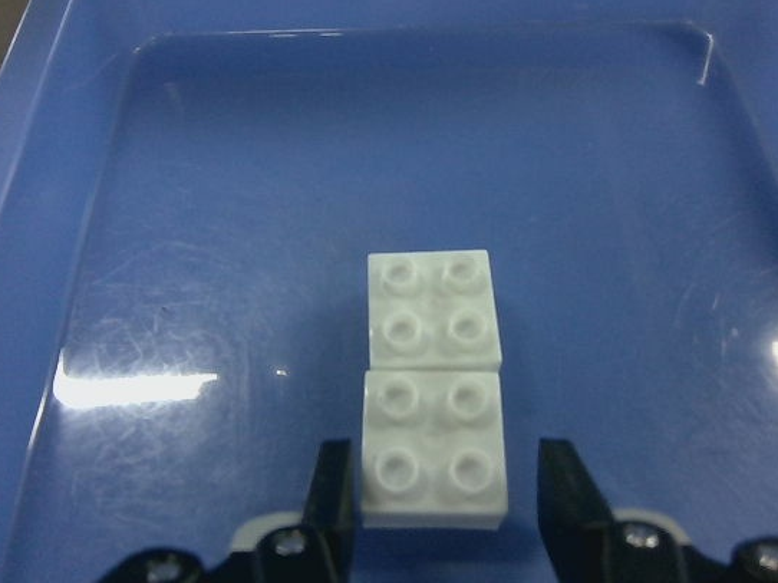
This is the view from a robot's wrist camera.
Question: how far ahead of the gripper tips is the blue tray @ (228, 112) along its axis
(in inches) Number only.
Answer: 3.3

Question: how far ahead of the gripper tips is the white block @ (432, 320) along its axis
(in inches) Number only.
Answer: 0.4

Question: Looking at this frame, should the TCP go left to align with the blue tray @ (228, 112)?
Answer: Yes.

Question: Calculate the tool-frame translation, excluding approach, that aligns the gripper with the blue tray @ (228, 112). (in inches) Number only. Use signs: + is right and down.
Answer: [-2.8, -3.7]

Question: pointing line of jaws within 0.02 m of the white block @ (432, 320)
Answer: No.

